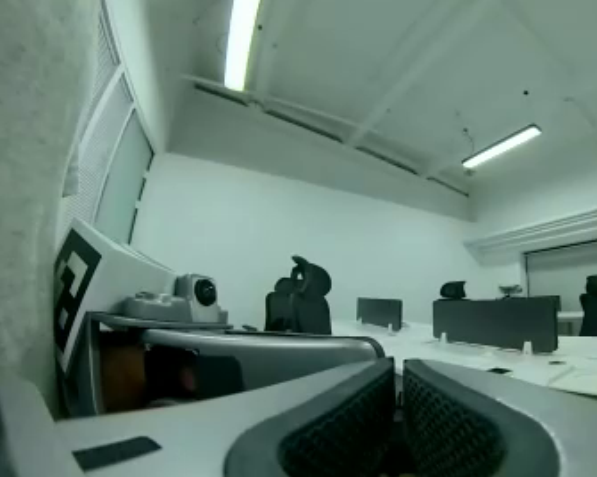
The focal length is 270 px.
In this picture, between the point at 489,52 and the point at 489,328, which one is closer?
the point at 489,328

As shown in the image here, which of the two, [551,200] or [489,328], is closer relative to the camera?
[489,328]

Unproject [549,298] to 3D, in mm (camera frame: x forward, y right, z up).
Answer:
(761, 987, -270)

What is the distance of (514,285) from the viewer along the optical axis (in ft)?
9.827

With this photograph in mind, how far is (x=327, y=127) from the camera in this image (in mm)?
3992

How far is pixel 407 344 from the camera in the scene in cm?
139.1

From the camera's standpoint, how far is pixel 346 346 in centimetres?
11.2

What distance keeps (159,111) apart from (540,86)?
14.379ft

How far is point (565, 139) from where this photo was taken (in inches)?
96.09

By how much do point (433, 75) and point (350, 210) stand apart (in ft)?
7.014

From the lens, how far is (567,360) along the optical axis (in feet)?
2.006

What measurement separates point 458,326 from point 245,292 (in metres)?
2.508

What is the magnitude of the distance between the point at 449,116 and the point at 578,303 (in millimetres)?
3480

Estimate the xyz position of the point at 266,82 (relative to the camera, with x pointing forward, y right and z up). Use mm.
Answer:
(3283, -510, 1961)

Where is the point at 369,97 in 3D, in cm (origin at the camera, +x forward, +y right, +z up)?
(319.8, 83.6, 187.4)

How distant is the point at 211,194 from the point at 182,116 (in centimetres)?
121.0

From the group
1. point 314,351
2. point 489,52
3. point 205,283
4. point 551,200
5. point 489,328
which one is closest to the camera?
point 314,351

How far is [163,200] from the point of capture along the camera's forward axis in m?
3.318

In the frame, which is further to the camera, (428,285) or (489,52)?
(428,285)

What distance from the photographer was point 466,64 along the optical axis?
7.237ft

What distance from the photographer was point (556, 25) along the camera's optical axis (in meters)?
1.280

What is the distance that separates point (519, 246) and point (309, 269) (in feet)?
13.974

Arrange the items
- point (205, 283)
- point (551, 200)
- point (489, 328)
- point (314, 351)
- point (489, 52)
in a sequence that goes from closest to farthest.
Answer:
1. point (314, 351)
2. point (205, 283)
3. point (489, 328)
4. point (489, 52)
5. point (551, 200)
